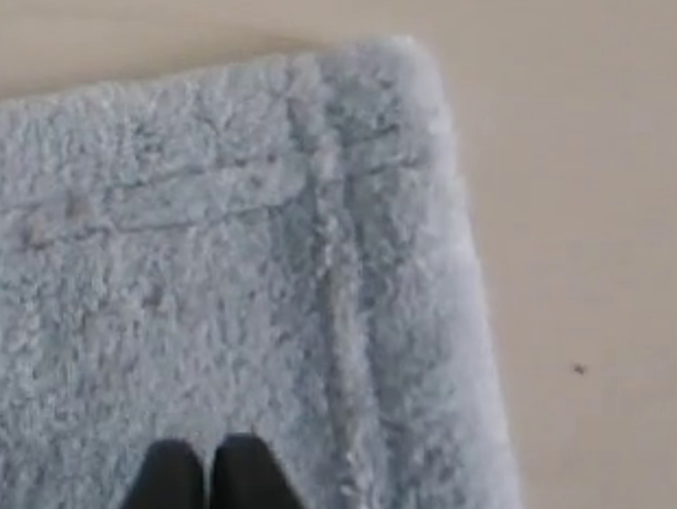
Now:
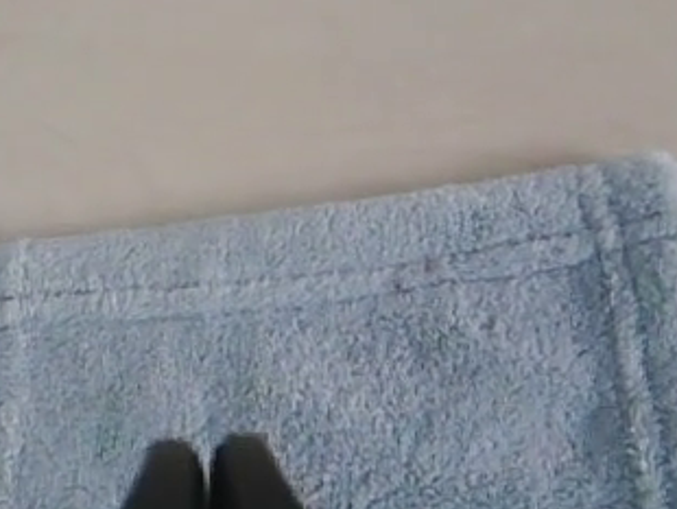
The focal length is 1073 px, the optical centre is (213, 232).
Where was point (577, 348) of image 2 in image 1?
[276, 332]
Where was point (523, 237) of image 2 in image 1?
[207, 162]
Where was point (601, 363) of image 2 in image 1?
[309, 354]
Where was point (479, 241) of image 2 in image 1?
[144, 169]
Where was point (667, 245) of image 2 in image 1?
[405, 176]
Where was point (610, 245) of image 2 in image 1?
[328, 175]
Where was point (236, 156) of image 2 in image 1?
out of view
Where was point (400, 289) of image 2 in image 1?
[30, 243]
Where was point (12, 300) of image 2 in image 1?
out of view
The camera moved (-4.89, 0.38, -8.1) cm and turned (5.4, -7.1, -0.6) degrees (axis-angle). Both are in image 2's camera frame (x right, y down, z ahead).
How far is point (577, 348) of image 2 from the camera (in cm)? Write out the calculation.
Match in image 1: (276, 332)
Lens distortion: small
Corrected for the turn = (276, 332) rotated by (-5.4, 7.1, 0.6) degrees = (411, 439)
Shift in x = 411 - 577 = -166 px
Pixels from centre = 411 - 213 = 198 px
Depth = (focal length · move right - pixels from centre · move ahead) / shift = (1073 · (-4.89) - 198 · (-8.1)) / (-166) = (-5246.97 - (-1603.8)) / (-166) = -3643.17 / (-166) = 21.9 cm
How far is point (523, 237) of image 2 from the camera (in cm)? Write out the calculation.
Match in image 1: (207, 162)
Lens distortion: small
Corrected for the turn = (207, 162) rotated by (-5.4, 7.1, 0.6) degrees = (341, 264)
Shift in x = 341 - 523 = -182 px
Pixels from centre = 341 - 213 = 128 px
Depth = (focal length · move right - pixels from centre · move ahead) / shift = (1073 · (-4.89) - 128 · (-8.1)) / (-182) = (-5246.97 - (-1036.8)) / (-182) = -4210.17 / (-182) = 23.1 cm
